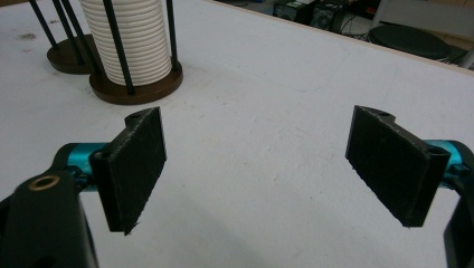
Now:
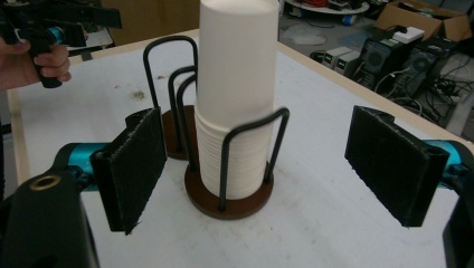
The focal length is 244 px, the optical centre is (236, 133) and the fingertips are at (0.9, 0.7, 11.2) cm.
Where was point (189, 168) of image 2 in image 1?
[93, 73]
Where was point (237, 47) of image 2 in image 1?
out of view
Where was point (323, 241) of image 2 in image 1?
[234, 101]
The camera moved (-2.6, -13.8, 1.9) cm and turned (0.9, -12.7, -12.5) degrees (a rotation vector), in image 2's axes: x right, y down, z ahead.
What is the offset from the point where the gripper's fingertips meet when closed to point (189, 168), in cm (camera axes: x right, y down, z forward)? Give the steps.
Match in image 1: (93, 73)
Lens distortion: small
With the camera's turn undone = (93, 73) rotated by (-0.9, 12.7, 12.5) degrees = (172, 61)
Disparity in y = 61 - 168 = -107 px
Pixels from centre = 61 - 133 = -72 px
Depth = (focal length * move down - pixels from centre * move ahead) / disparity = (244 * (-13.8) - (-72) * 1.9) / (-107) = (-3367.2 - (-136.8)) / (-107) = -3230.4 / (-107) = 30.2 cm
Right of the camera = (x - centre x) * depth / focal length = (189 - 236) * 30.2 / 244 = -5.8 cm
Down from the camera = (y - centre y) * depth / focal length = (168 - 133) * 30.2 / 244 = 4.3 cm
Offset = (right, down, depth) - fingertips = (-5.8, 4.3, 30.2) - (0.9, 0.7, 11.2) = (-6.7, 3.6, 19.0) cm
Between the fingers? no
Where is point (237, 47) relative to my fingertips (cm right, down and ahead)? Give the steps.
Match in image 1: out of view, so can't triangulate
Depth by eye: about 16.0 cm
Right of the camera = (x - centre x) * depth / focal length = (237 - 236) * 16.0 / 244 = 0.1 cm
Down from the camera = (y - centre y) * depth / focal length = (47 - 133) * 16.0 / 244 = -5.6 cm
Offset = (right, down, depth) - fingertips = (0.1, -5.6, 16.0) - (0.9, 0.7, 11.2) = (-0.8, -6.3, 4.8) cm
Between the fingers? no
